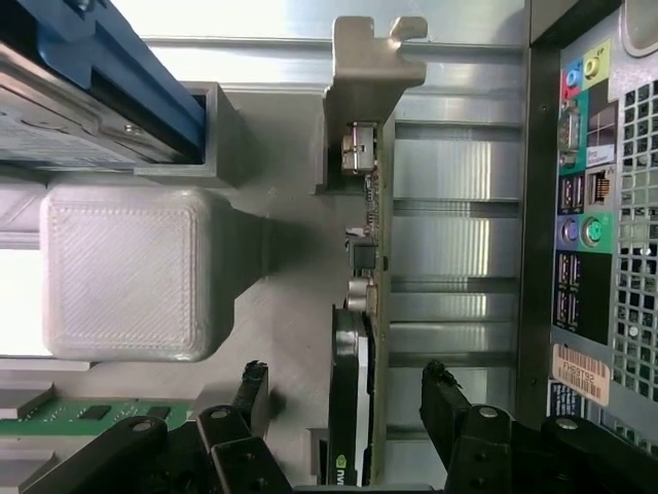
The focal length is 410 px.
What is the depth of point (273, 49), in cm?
20.4
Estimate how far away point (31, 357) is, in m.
0.19
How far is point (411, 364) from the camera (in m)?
0.21
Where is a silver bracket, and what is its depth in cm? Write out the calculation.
Location: (373, 76)
Endpoints: (332, 82), (423, 82)
Apparent size = 423 - 332 = 91 px
Physical size ≈ 1.9 cm
Distance from the camera = focal length × physical size / apparent size = 410 × 1.9 / 91 = 8.6 cm
